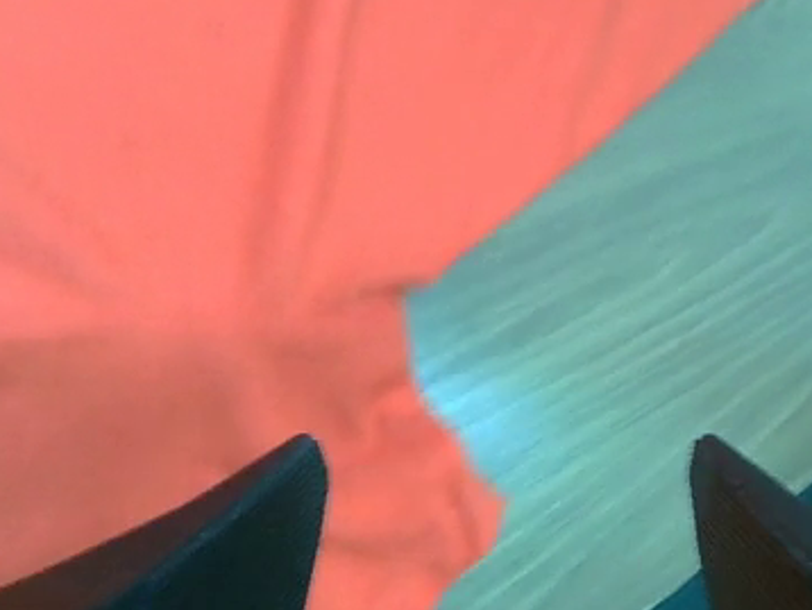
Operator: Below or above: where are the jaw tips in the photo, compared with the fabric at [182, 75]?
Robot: below
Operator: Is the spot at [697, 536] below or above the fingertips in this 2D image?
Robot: below
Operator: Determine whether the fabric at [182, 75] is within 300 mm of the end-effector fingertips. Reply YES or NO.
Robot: YES
